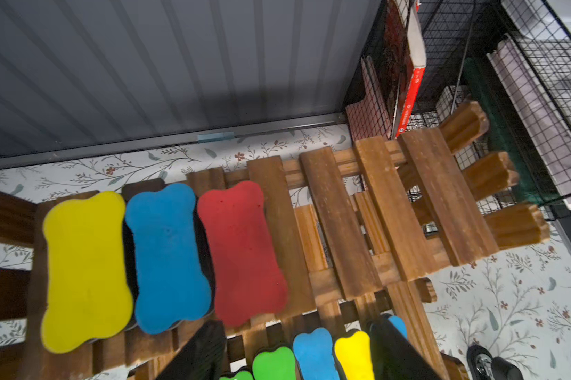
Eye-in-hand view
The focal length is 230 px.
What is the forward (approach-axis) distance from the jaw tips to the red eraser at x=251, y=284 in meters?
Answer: It's 0.02 m.
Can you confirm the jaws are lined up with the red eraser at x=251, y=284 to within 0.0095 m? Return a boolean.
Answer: false
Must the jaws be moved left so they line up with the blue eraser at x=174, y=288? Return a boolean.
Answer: true
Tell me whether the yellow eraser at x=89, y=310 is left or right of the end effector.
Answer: Should be left.
